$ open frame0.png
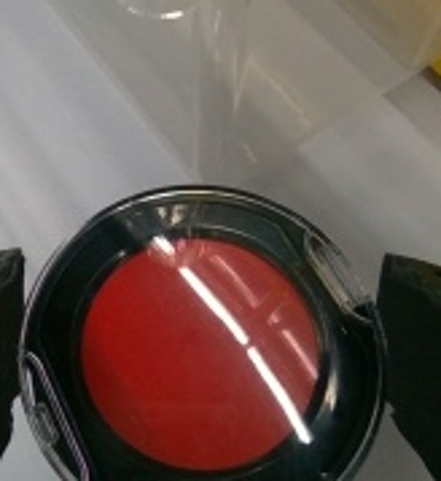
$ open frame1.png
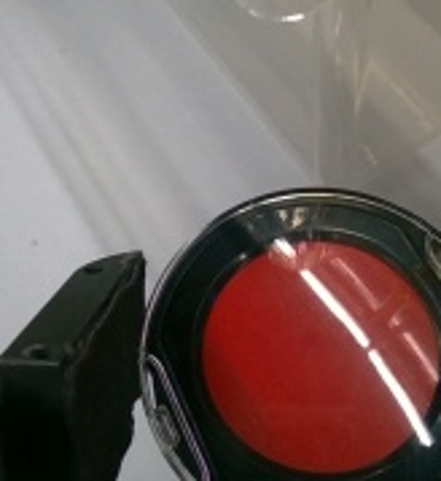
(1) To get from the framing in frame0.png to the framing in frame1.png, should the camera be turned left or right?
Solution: left
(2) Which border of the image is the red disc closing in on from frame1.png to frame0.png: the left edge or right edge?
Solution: left edge
